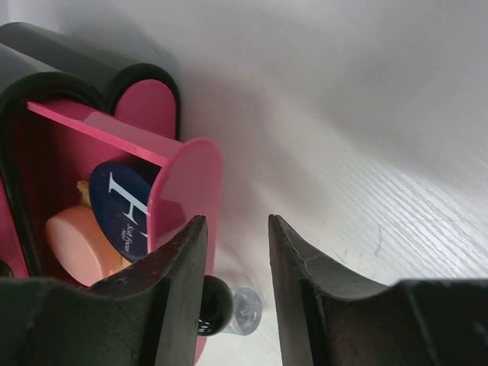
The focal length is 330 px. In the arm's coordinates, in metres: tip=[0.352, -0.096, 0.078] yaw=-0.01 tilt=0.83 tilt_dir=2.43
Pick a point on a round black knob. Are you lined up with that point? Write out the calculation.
Round black knob: pixel (217, 306)
Spot straight below the gripper: (311, 177)
Offset right in the picture ~ -0.005 m
Offset up in the picture ~ -0.047 m
Picture right, in the arm's axes = (cos(yaw), sin(yaw)) = (cos(-0.01), sin(-0.01)) = (1.000, -0.010)
Picture up, in the arm's axes = (-sin(yaw), cos(yaw)) = (0.010, 1.000)
Move = offset right * picture right + offset up * picture up = -0.005 * (1.000, -0.010) + (-0.047) * (0.010, 1.000) = (-0.005, -0.047) m
Goal = tip + move = (0.352, -0.096) + (-0.005, -0.047) = (0.347, -0.143) m
Distance to move = sqrt((-0.005)**2 + (-0.047)**2) = 0.047 m
Lined up (within 0.02 m)? 0.047 >= 0.02, so no
